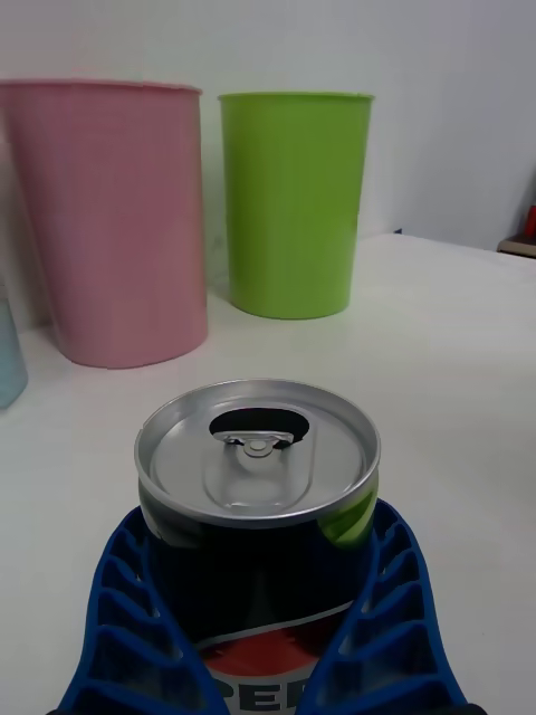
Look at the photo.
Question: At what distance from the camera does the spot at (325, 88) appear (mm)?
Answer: 621 mm

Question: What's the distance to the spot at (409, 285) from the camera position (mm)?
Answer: 605 mm

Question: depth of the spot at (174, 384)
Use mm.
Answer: 374 mm

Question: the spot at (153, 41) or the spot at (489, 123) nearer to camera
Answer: the spot at (153, 41)

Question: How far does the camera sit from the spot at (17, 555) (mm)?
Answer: 225 mm

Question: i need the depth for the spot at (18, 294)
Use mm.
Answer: 453 mm

